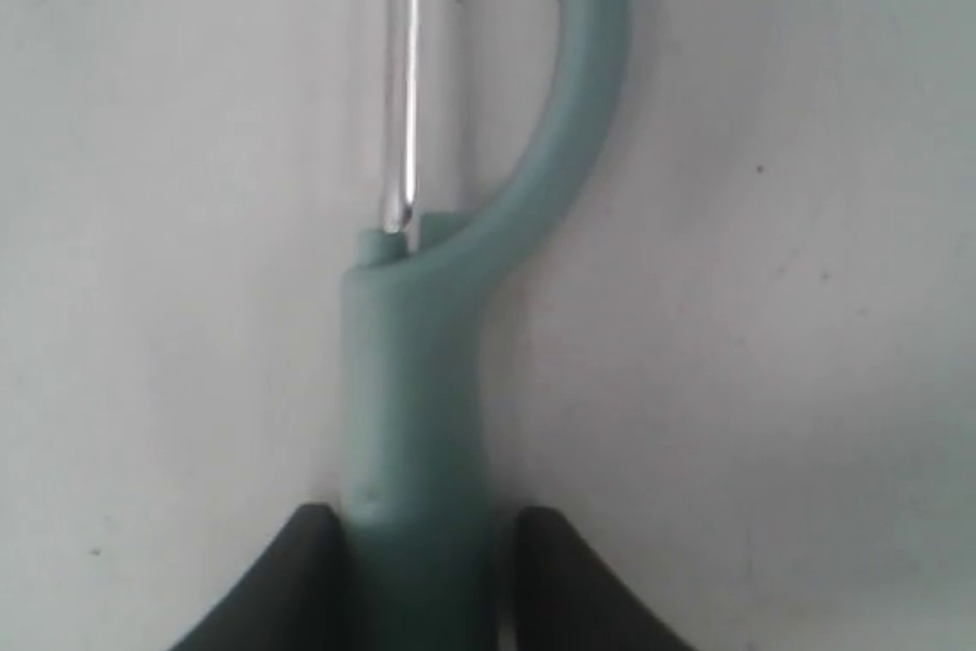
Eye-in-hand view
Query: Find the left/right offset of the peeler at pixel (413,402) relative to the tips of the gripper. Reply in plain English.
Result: The lateral move that lines the hand up with the peeler at pixel (413,402) is 0.1 cm to the left.
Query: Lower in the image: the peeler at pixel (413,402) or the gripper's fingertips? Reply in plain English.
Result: In the image, the gripper's fingertips appear lower than the peeler at pixel (413,402).
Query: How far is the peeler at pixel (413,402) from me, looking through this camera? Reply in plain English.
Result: By my estimate, the peeler at pixel (413,402) is 10.2 cm from the camera.
